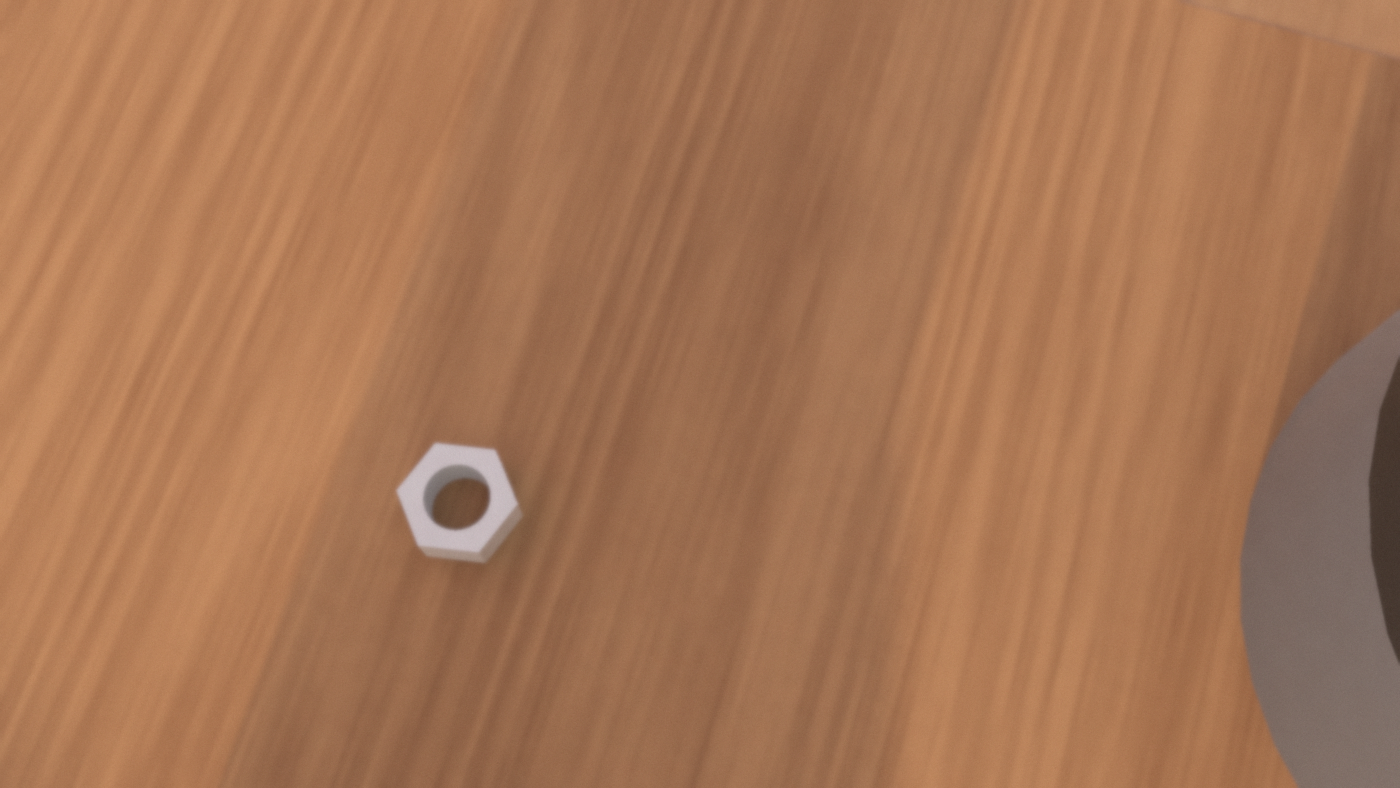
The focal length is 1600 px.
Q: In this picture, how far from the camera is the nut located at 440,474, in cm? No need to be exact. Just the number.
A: 20
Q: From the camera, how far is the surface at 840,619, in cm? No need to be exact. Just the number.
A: 20
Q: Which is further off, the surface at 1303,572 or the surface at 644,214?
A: surface at 644,214
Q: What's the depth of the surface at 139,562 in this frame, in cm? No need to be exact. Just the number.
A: 20
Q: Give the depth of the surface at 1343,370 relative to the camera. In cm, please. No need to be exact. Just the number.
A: 19
